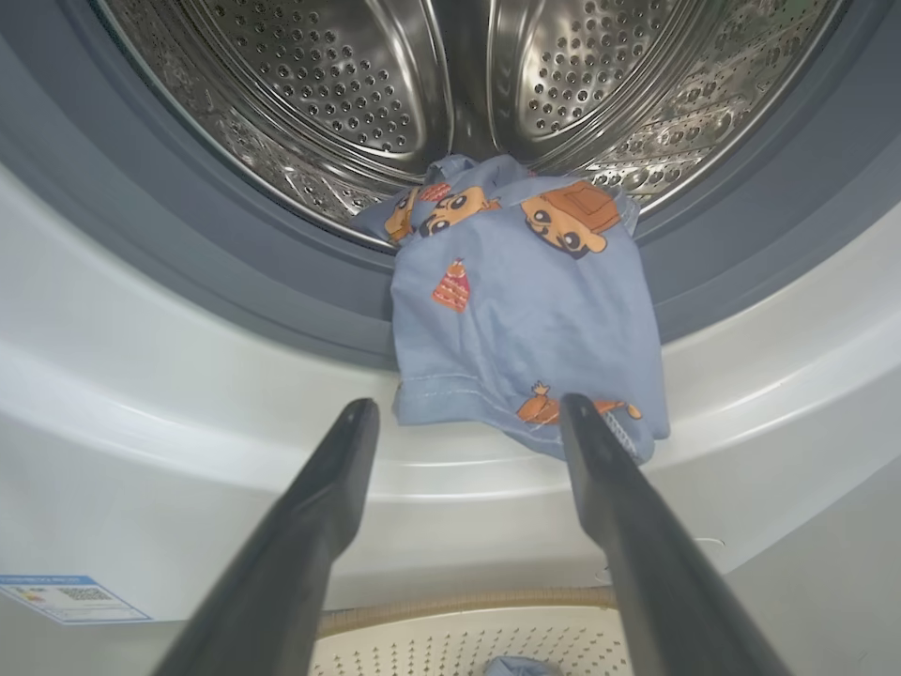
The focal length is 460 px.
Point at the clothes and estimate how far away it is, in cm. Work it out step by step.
Location: (528, 320)
Edge pixels: (393, 335), (648, 292)
Size in the image = sqrt((648 - 393)**2 + (335 - 292)**2) = 259 px
Actual size ~ 9.9 cm
Depth = focal length * actual size / size in the image = 460 * 9.9 / 259 = 17.6 cm
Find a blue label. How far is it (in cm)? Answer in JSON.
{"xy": [65, 598], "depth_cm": 27.0}
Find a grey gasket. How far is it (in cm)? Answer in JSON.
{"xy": [162, 216], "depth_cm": 13.9}
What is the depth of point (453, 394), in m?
0.162
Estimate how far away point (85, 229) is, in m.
0.128
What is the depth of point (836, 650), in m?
0.396
